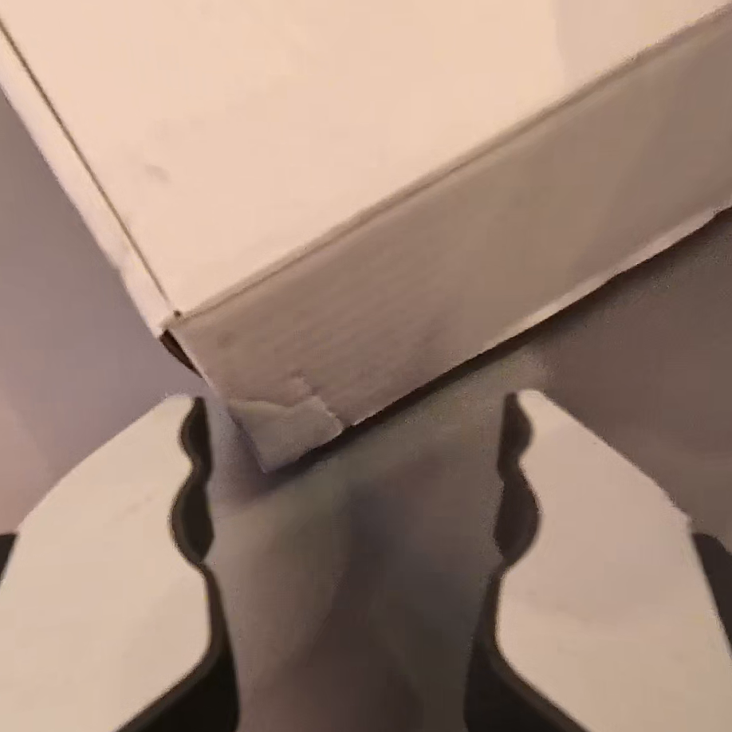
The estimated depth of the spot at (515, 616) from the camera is 2.9 in.
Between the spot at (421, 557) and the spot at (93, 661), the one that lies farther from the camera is the spot at (421, 557).
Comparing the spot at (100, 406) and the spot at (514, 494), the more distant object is the spot at (100, 406).
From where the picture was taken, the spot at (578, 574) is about 3.1 in away.
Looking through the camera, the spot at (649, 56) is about 4.8 in away.
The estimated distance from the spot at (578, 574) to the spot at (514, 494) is 0.9 in.
